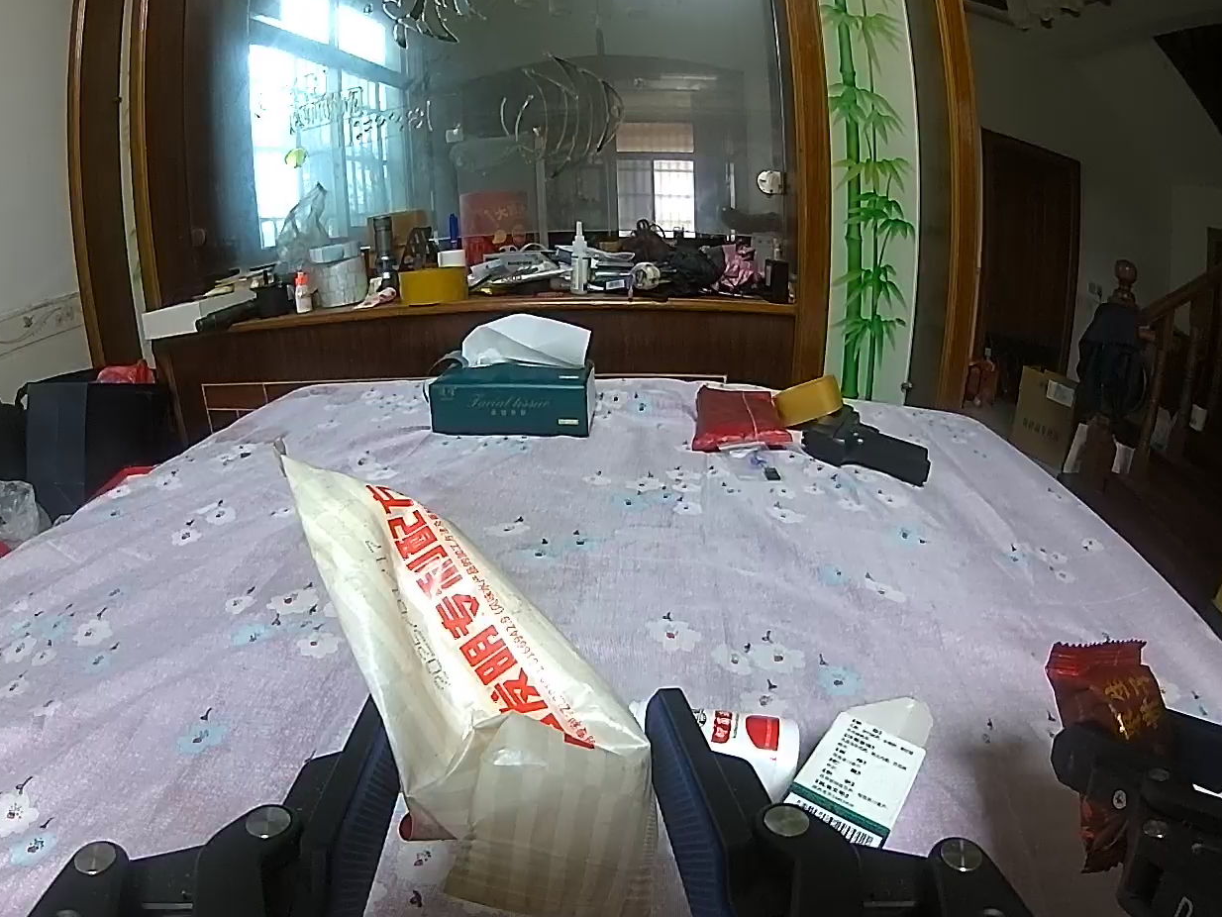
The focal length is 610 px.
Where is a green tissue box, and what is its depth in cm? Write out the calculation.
Location: (512, 398)
Edge pixels: (429, 399), (594, 399)
Size in pixels = 594 − 429 = 165 px
True size ≈ 15.1 cm
Distance = focal length × true size ÷ size in pixels = 610 × 15.1 ÷ 165 = 55.8 cm
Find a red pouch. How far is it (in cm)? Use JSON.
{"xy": [732, 416], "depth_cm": 53.2}
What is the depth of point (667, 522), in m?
0.385
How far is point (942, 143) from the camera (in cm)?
63.0
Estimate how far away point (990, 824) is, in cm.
16.0
